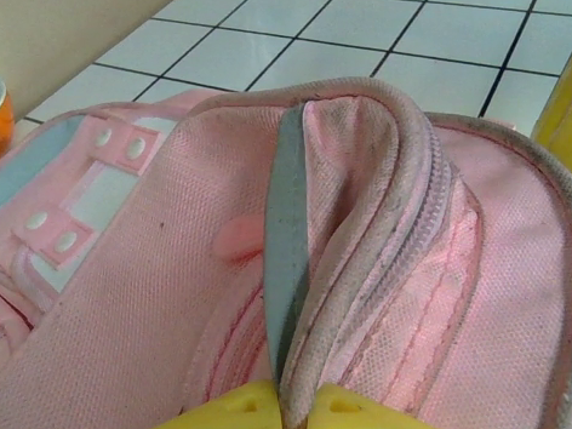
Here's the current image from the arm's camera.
What's the camera-distance offset of the spot at (402, 52) beyond the spot at (170, 188)?
Options: 48cm | 24cm | 17cm | 34cm
24cm
Between the spot at (464, 354) and the spot at (490, 199), how far is it?
Options: 3cm | 8cm | 5cm
5cm
How far away does the spot at (464, 354) sit from the point where this was shot?
Options: 16cm | 10cm
10cm
How far back from the lens is the spot at (413, 212)?
Options: 19cm | 10cm
10cm
Let me know the depth of the spot at (490, 199).
Options: 13cm | 7cm
13cm
